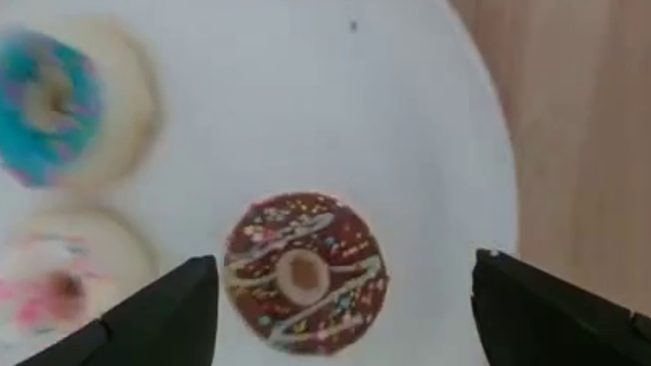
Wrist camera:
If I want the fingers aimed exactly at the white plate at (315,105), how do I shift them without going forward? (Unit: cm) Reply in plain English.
0.4 cm to the left and 2.4 cm up, roughly.
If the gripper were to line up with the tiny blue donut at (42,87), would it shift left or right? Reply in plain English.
Left.
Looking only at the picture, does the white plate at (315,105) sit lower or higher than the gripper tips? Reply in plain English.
The white plate at (315,105) is higher in the picture.
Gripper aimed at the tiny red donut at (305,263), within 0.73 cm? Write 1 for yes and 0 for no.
0
